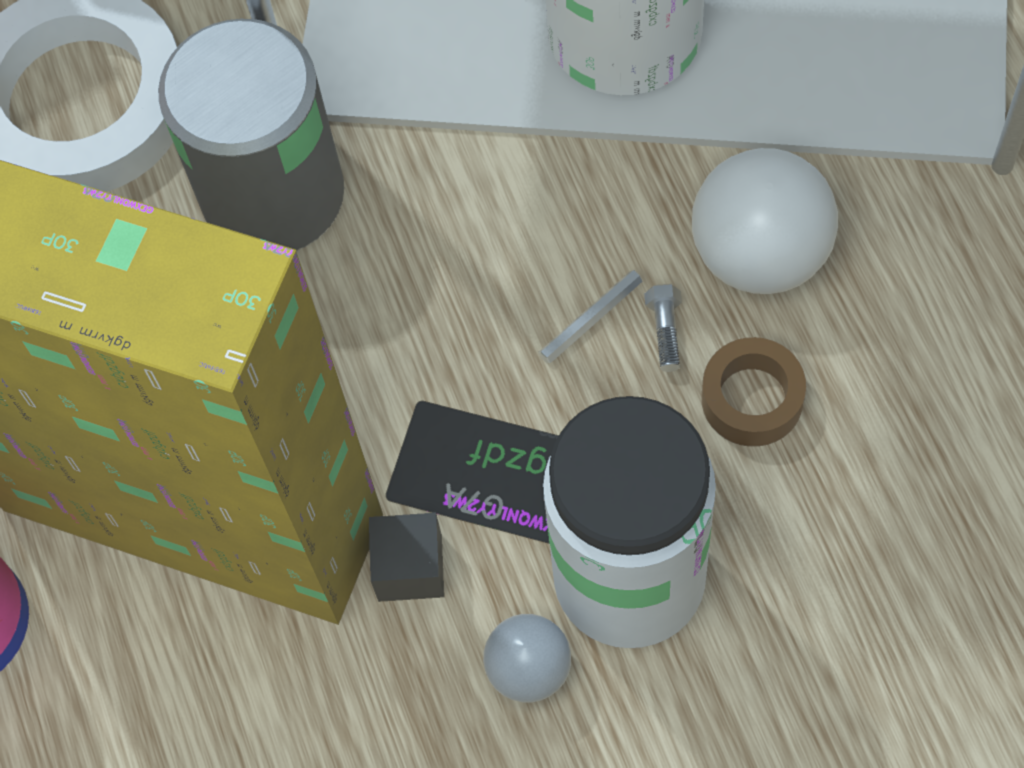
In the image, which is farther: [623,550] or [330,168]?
[330,168]

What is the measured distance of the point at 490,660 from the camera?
91.0cm

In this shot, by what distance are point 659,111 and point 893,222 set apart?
0.432 ft

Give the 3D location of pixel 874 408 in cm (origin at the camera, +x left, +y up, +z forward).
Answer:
(-17.4, -1.2, 98.1)

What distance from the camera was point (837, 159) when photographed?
40.79 inches

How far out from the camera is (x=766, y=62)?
1.05 meters

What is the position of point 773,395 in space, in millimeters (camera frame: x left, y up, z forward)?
(-127, -6, 987)

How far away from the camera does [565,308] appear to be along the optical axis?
39.80 inches

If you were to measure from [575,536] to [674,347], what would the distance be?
0.609 feet

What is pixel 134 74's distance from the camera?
1079mm

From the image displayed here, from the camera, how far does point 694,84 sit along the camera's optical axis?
1.05 meters

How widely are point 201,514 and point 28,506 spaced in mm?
137

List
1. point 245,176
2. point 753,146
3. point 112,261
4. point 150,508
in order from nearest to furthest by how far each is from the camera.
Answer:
point 112,261 → point 150,508 → point 245,176 → point 753,146

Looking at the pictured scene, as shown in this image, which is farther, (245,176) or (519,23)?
(519,23)

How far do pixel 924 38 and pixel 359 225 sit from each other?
1.008ft

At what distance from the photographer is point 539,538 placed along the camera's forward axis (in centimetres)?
96.3

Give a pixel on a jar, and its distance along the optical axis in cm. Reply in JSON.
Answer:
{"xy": [629, 520], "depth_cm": 81.3}

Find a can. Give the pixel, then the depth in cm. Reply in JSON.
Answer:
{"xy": [253, 131], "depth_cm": 93.3}

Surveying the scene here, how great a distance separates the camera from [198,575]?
96.1cm
